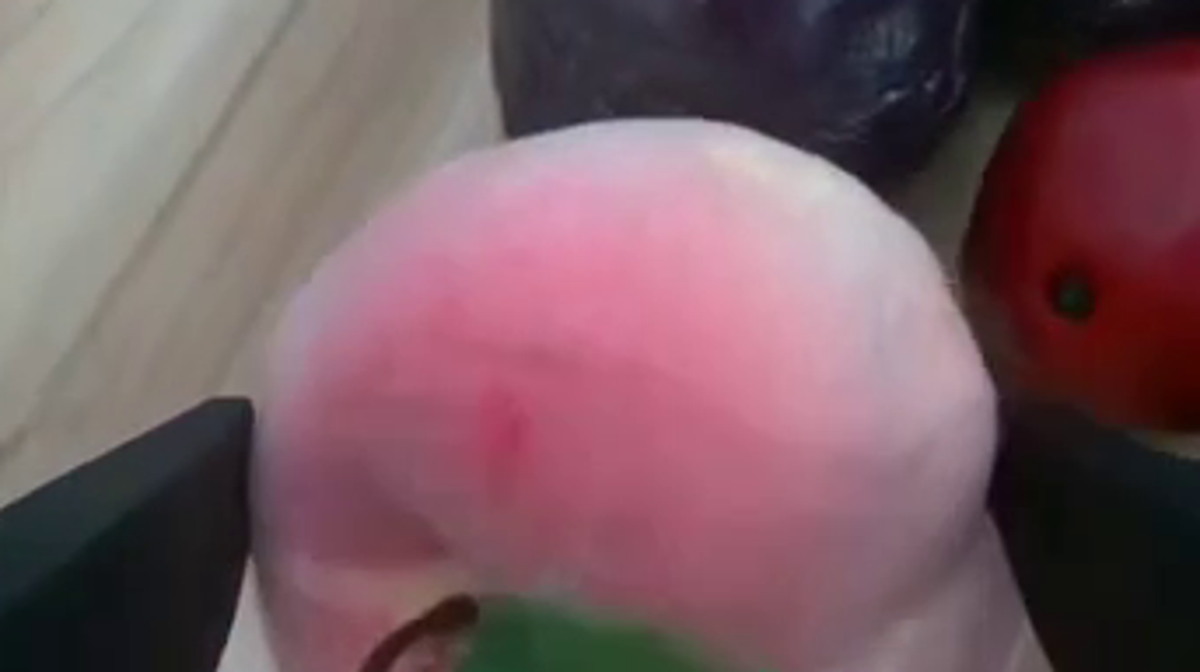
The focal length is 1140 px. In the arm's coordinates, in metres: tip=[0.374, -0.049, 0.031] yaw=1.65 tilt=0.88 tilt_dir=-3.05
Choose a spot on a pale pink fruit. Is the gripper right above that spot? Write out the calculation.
Pale pink fruit: pixel (624, 418)
Where the gripper would land: (647, 450)
Error right in the picture ~ -0.003 m
Error up in the picture ~ -0.005 m (measured in the arm's xy plane; from this camera angle, the point appears above the landing spot)
Picture right, in the arm's axes = (cos(yaw), sin(yaw)) = (cos(1.65), sin(1.65)) = (-0.079, 0.997)
Picture up, in the arm's axes = (-sin(yaw), cos(yaw)) = (-0.997, -0.079)
Move = error right * picture right + error up * picture up = -0.003 * (-0.079, 0.997) + (-0.005) * (-0.997, -0.079) = (0.005, -0.003) m
Target = tip + move = (0.374, -0.049) + (0.005, -0.003) = (0.379, -0.052) m
Distance to move = sqrt(0.005**2 + (-0.003)**2) = 0.006 m
Lined up (within 0.02 m)? 0.006 < 0.02, so yes
